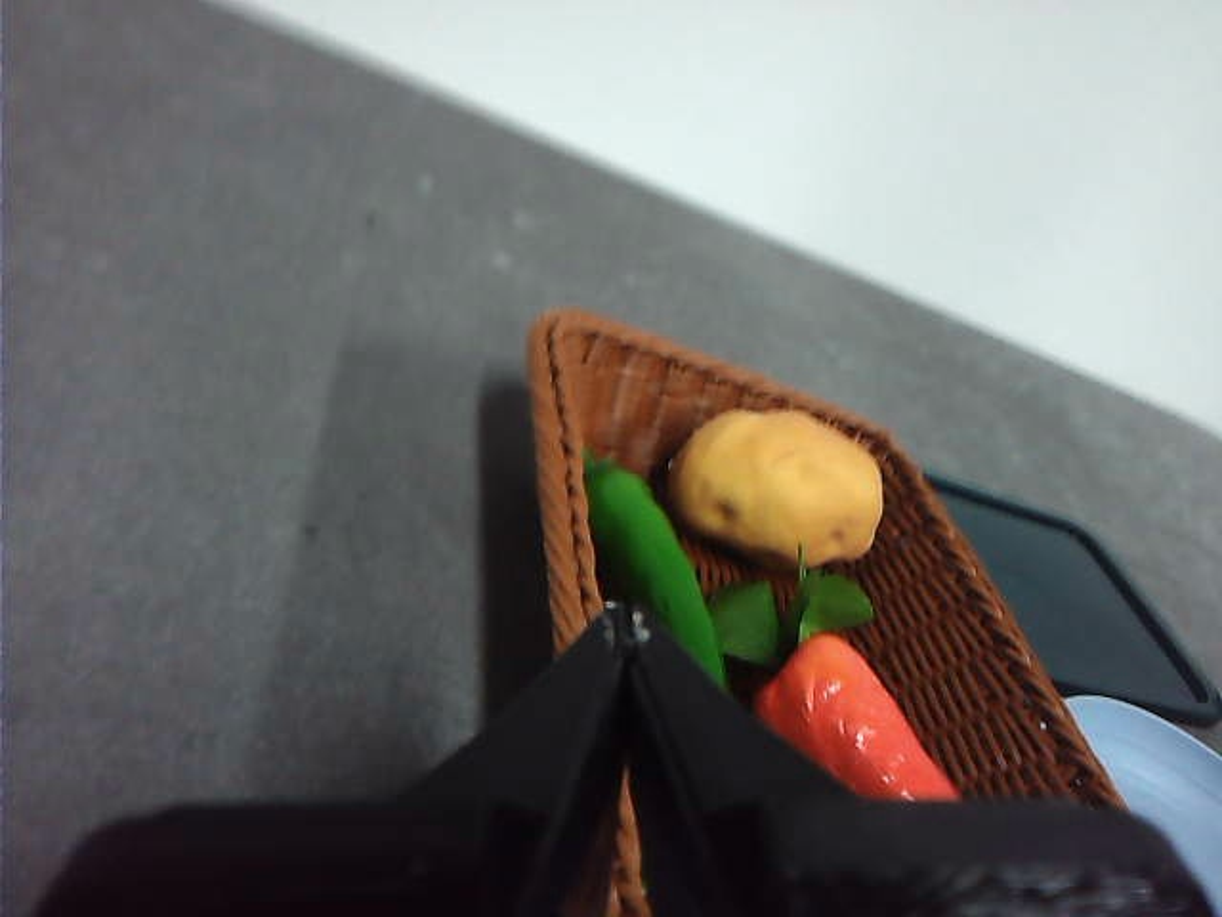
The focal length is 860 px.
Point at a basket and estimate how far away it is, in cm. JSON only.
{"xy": [621, 392], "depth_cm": 37.7}
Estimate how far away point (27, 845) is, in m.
0.188
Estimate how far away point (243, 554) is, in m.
0.271
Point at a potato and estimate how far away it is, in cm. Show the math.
Pixel: (770, 482)
Edges: (688, 443), (875, 530)
Apparent size = √((875 − 688)² + (530 − 443)²) = 206 px
Real size ≈ 8.7 cm
Distance from the camera = focal length × real size / apparent size = 860 × 8.7 / 206 = 36.3 cm
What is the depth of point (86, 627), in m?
0.230
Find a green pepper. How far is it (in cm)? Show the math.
Pixel: (638, 549)
Edges: (618, 589), (686, 554)
Apparent size = √((686 − 618)² + (589 − 554)²) = 76 px
Real size ≈ 2.6 cm
Distance from the camera = focal length × real size / apparent size = 860 × 2.6 / 76 = 29.4 cm
